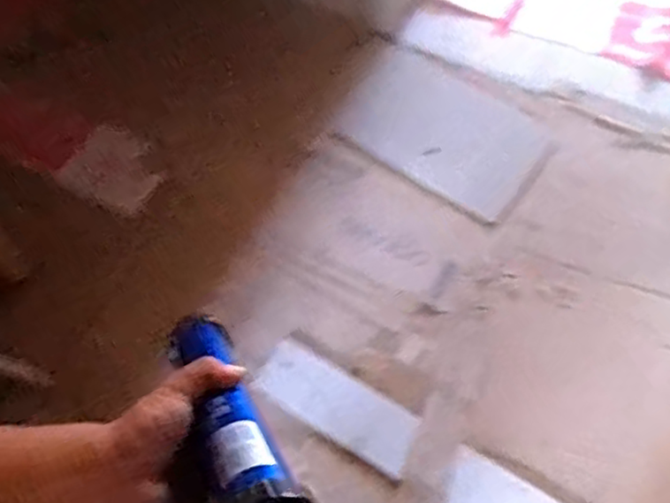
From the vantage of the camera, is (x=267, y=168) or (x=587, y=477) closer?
(x=587, y=477)

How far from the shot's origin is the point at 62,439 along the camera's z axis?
1.645 ft

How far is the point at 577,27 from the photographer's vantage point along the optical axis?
7.553 ft

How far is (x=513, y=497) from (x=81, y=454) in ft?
4.103

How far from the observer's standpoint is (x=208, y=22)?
1.517m

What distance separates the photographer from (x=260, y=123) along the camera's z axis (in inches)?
71.25

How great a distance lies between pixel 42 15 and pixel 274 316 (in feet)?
2.775

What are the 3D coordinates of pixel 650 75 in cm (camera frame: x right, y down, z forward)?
(103.3, -57.5, 222.0)

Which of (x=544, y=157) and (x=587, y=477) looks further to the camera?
(x=544, y=157)

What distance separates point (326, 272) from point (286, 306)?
5.70 inches

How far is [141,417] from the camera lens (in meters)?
0.518

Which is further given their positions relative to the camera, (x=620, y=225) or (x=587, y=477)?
(x=620, y=225)

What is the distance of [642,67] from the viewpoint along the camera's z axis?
7.328 ft

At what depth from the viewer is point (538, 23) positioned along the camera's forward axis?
2321mm

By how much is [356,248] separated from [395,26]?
0.802 metres

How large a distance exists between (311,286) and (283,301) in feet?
0.272

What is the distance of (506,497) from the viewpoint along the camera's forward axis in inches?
60.15

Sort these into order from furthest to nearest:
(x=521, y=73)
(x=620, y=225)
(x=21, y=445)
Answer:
(x=521, y=73), (x=620, y=225), (x=21, y=445)

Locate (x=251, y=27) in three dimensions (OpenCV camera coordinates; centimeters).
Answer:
(-19.7, -52.6, 160.8)

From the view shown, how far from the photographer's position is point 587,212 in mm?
1915

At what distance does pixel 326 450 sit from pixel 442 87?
117.8 cm

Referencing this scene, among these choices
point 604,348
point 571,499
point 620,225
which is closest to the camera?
point 571,499

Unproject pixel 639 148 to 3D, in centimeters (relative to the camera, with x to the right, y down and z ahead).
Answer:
(92.4, -31.4, 206.1)
